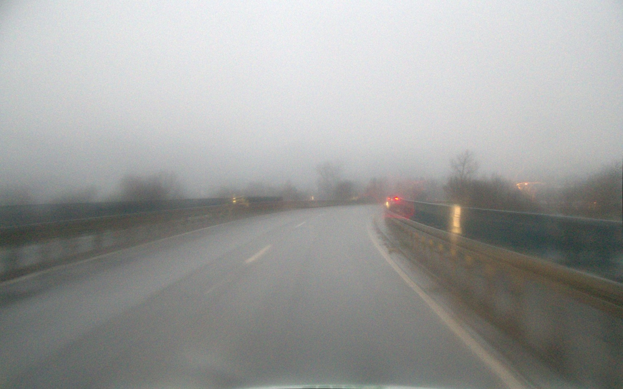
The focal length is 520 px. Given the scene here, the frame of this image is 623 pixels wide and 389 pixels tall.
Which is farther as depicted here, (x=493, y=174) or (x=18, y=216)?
(x=18, y=216)

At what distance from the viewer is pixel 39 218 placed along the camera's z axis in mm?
13290

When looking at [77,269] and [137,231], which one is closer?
[77,269]

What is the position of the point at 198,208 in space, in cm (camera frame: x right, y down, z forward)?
(-619, 85, 2744)

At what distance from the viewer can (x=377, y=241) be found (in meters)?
17.3

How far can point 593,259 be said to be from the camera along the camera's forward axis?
759cm

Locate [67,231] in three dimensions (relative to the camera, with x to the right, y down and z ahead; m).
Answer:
(-5.85, 0.89, 12.32)

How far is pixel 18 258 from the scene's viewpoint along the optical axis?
10.6 m

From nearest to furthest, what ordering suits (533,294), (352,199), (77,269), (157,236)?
(533,294)
(77,269)
(157,236)
(352,199)

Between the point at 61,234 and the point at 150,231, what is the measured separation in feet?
21.5

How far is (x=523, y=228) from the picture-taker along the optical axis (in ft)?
33.5

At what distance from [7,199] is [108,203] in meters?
7.87

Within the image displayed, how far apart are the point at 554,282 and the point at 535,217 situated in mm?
3897

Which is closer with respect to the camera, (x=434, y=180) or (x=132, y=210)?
(x=434, y=180)

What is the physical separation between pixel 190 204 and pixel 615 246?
2186cm

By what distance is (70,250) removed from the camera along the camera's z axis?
13077 mm

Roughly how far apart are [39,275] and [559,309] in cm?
843

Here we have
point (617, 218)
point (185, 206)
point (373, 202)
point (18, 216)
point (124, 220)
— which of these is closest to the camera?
point (617, 218)

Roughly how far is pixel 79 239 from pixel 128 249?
126 cm

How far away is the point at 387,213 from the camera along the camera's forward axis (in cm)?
2897

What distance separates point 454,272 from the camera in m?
10.3

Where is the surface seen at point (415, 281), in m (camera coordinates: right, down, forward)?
(1.79, 1.56, 9.47)

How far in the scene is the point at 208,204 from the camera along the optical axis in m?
29.3
